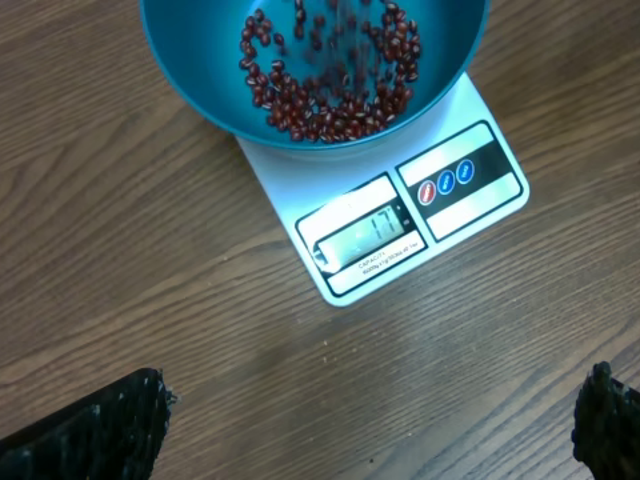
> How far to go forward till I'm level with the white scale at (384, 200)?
about 188 millimeters
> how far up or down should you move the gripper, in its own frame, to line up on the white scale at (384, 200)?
26 millimeters down
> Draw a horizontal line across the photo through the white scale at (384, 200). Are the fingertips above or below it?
below
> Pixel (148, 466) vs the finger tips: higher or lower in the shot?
lower
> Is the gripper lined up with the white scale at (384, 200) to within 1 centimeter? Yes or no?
no
